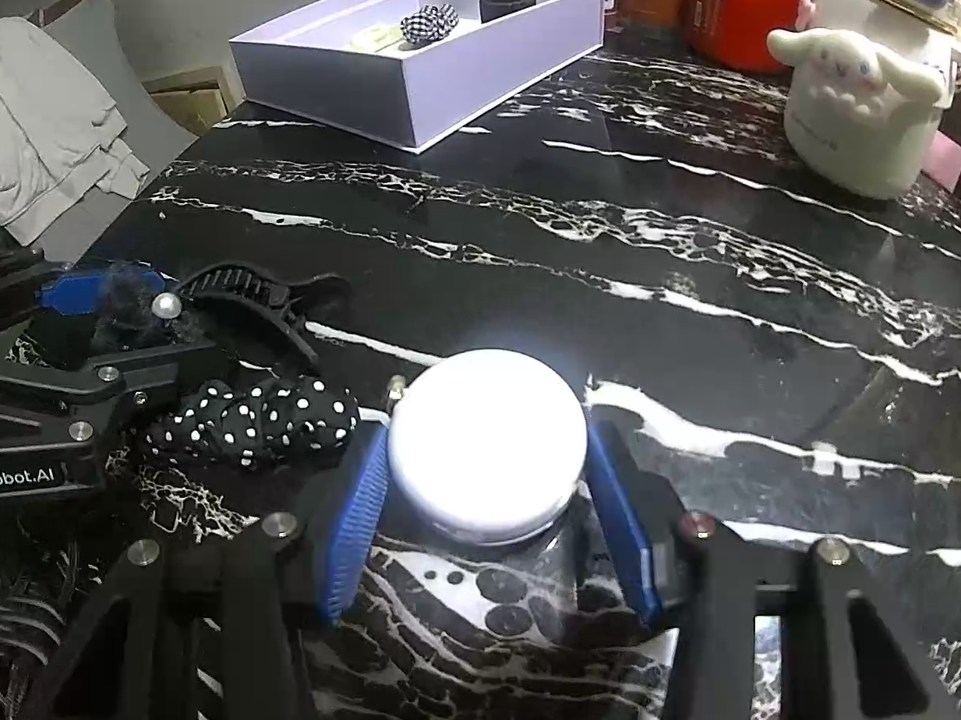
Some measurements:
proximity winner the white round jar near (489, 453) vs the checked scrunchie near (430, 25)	The white round jar
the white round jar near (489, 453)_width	47 millimeters
